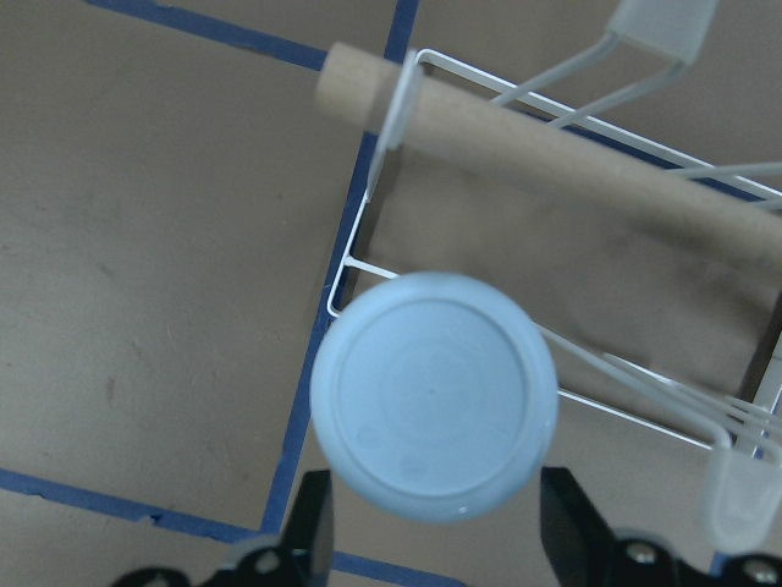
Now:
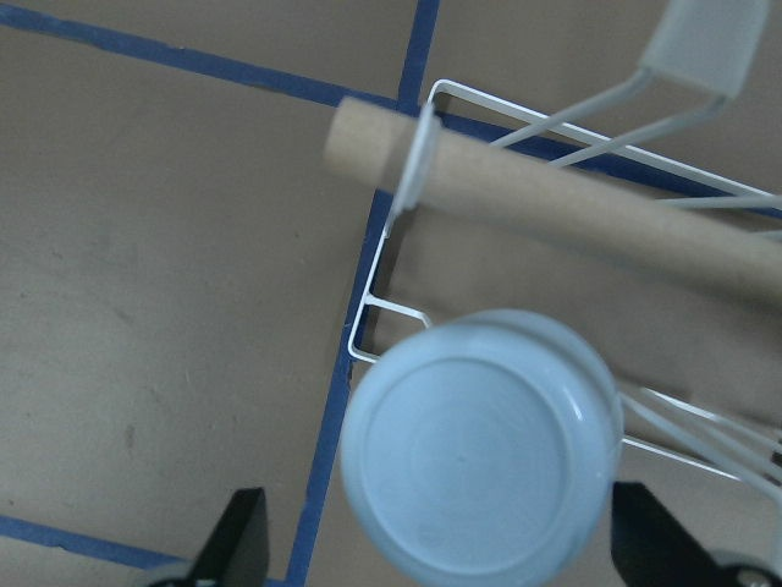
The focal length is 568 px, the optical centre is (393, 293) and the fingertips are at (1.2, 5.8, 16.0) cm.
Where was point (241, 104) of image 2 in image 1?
[228, 65]
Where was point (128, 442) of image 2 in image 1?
[109, 393]
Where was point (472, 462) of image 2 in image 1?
[441, 394]
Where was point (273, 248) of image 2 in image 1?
[256, 209]
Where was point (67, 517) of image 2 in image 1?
[46, 467]
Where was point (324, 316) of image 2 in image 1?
[304, 277]
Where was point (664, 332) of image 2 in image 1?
[627, 300]
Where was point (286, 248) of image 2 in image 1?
[269, 209]
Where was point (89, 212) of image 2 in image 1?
[74, 166]
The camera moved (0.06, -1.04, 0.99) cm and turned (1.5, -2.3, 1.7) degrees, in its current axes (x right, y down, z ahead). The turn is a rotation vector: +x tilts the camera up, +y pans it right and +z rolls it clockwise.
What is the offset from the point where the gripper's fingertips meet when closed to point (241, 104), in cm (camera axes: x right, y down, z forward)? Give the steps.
Match in image 1: (228, 65)
Lens distortion: small
With the camera's turn undone = (228, 65) rotated by (-1.5, 2.3, -1.7) degrees = (248, 89)
Disparity in y = 89 − 104 = -15 px
Pixels from centre = 89 − 293 = -204 px
Depth = (focal length × move down − pixels from centre × move ahead) / disparity = (568 × (-1.04) − (-204) × 0.99) / (-15) = (-590.72 − (-201.96)) / (-15) = -388.76 / (-15) = 25.9 cm
Right of the camera = (x − centre x) × depth / focal length = (241 − 393) × 25.9 / 568 = -6.9 cm
Down from the camera = (y − centre y) × depth / focal length = (104 − 293) × 25.9 / 568 = -8.6 cm
From the fingertips = (right, down, depth) − fingertips = (-6.9, -8.6, 25.9) − (1.2, 5.8, 16.0) = (-8.1, -14.4, 9.9) cm
Would the fingertips close on that exact spot? no
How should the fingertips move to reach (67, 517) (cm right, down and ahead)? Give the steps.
Match in image 1: (46, 467)
Lens distortion: small
With the camera's turn undone = (46, 467) rotated by (-1.5, 2.3, -1.7) degrees = (79, 489)
Disparity in y = 489 − 517 = -28 px
Pixels from centre = 489 − 293 = 196 px
Depth = (focal length × move down − pixels from centre × move ahead) / disparity = (568 × (-1.04) − 196 × 0.99) / (-28) = (-590.72 − 194.04) / (-28) = -784.76 / (-28) = 28.0 cm
Right of the camera = (x − centre x) × depth / focal length = (67 − 393) × 28.0 / 568 = -16.1 cm
Down from the camera = (y − centre y) × depth / focal length = (517 − 293) × 28.0 / 568 = 11.0 cm
From the fingertips = (right, down, depth) − fingertips = (-16.1, 11.0, 28.0) − (1.2, 5.8, 16.0) = (-17.3, 5.2, 12.0) cm
Would the fingertips close on that exact spot? no
